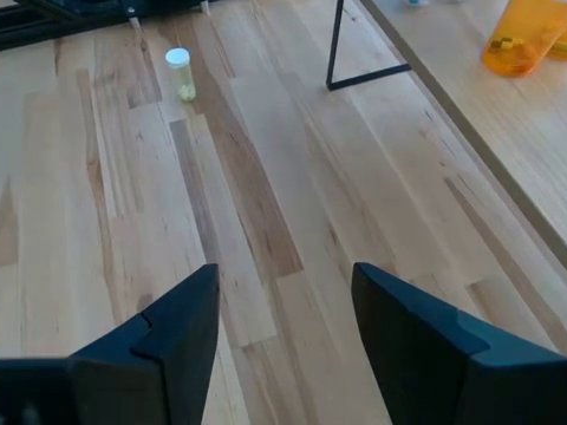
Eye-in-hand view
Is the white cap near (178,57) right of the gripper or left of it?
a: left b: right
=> a: left
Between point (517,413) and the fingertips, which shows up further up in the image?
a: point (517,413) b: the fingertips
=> b: the fingertips
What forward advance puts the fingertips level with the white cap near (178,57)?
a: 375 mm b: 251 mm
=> a: 375 mm
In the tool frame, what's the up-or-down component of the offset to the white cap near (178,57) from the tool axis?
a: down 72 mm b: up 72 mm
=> b: up 72 mm
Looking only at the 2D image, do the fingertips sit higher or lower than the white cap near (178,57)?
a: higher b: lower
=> b: lower
